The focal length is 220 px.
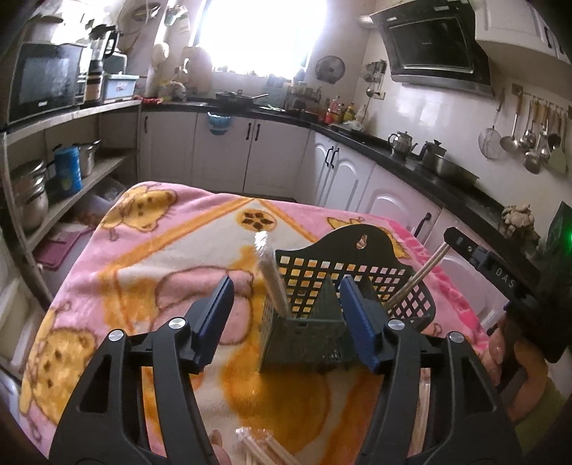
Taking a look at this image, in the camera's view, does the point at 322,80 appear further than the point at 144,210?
Yes

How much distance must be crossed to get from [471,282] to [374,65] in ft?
6.598

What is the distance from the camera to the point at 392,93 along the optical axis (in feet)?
4.504

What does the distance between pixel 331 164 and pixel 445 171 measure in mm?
646

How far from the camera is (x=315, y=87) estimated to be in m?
1.781

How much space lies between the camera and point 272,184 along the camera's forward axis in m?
1.697

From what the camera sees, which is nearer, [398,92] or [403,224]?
[403,224]

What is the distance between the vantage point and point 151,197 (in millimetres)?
430

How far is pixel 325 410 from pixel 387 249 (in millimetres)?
195

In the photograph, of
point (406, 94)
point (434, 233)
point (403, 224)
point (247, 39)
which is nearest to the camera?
point (434, 233)

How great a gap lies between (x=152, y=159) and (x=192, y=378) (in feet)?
5.228

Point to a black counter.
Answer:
(429, 175)

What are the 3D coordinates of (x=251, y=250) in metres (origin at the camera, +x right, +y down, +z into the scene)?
(-0.061, 0.040, 0.391)

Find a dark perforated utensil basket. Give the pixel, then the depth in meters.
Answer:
(314, 322), 0.167 meters

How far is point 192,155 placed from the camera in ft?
4.640

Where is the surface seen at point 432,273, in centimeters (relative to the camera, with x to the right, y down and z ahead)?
(36.8, 11.2, 45.5)

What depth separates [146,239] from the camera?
0.342 m

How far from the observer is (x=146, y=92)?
1.255 metres

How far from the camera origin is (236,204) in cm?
52.1

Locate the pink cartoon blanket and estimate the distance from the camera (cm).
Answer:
[149, 250], 32.1 cm
